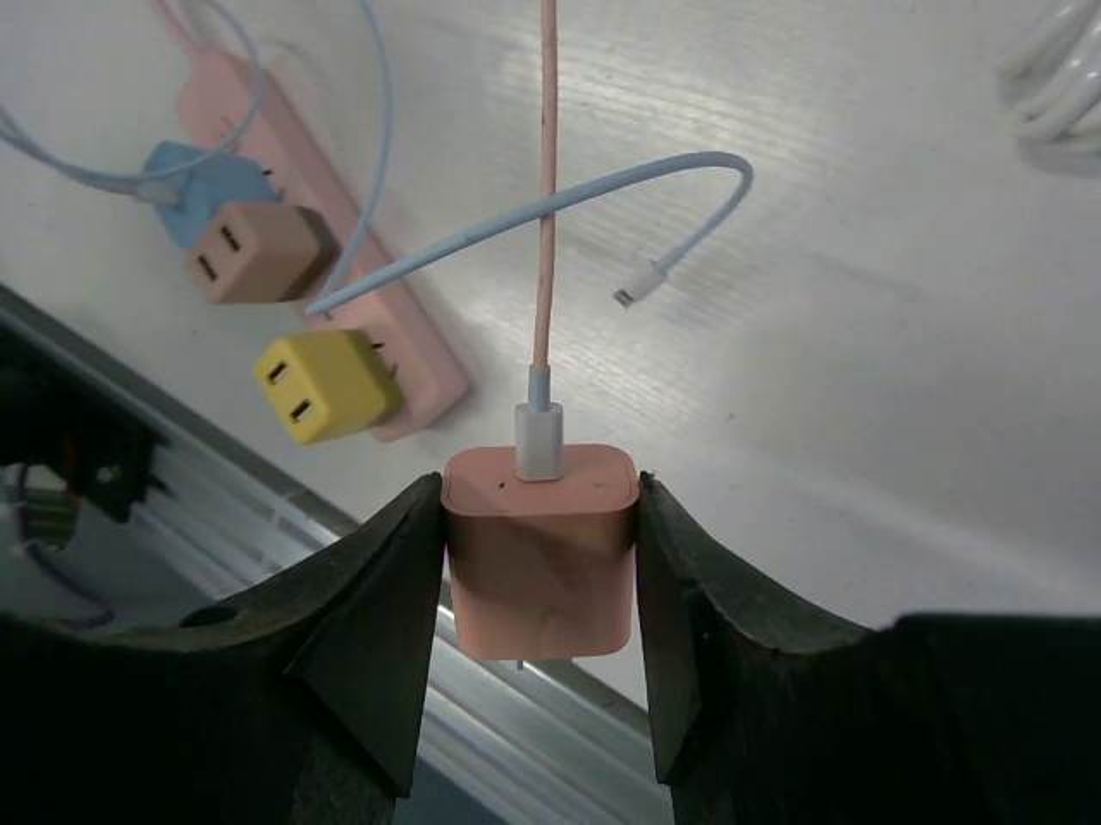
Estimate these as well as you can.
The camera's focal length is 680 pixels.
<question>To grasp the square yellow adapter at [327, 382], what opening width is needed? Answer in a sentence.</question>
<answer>The square yellow adapter at [327, 382] is roughly 4.8 centimetres across.</answer>
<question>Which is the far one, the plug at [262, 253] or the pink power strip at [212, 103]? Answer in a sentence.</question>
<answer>Checking the plug at [262, 253] against the pink power strip at [212, 103], the farther from the camera turns out to be the pink power strip.</answer>
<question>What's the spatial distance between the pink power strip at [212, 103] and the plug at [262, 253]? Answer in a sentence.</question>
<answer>The direct distance between the pink power strip at [212, 103] and the plug at [262, 253] works out to 11.0 centimetres.</answer>
